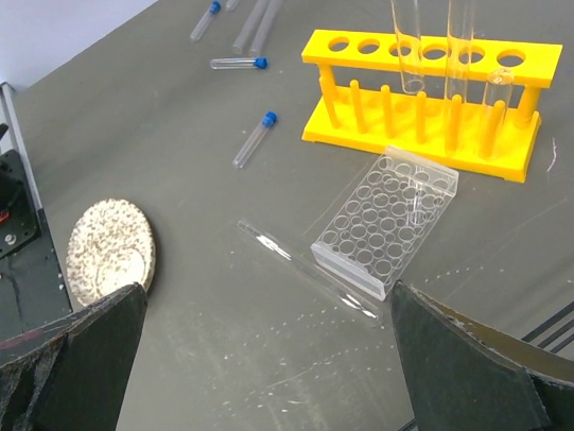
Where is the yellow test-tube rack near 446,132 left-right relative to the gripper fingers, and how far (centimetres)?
16.8 cm to the right

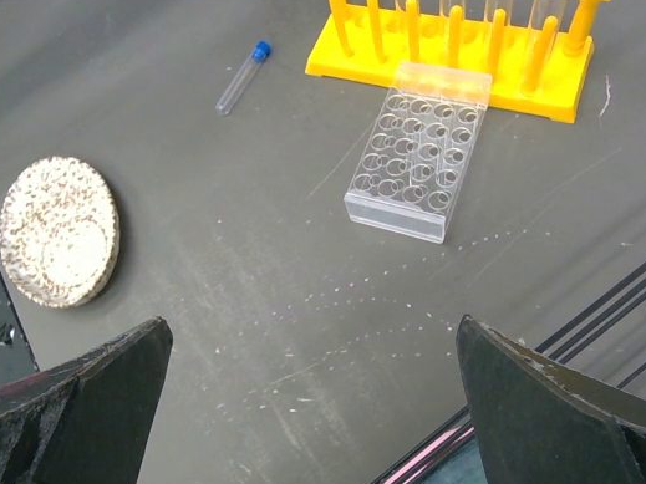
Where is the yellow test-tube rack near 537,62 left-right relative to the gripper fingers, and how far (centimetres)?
16.2 cm to the right

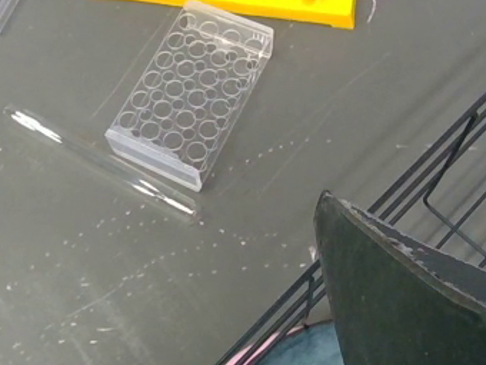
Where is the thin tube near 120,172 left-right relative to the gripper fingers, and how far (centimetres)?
3.1 cm to the left

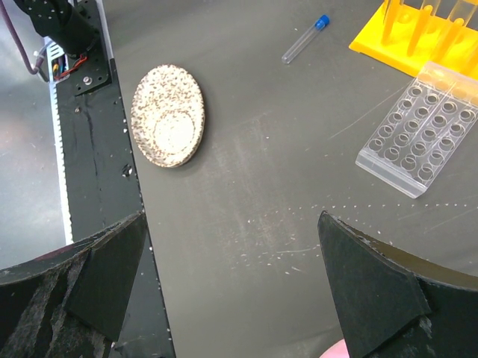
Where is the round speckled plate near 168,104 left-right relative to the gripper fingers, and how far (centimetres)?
10.0 cm to the left

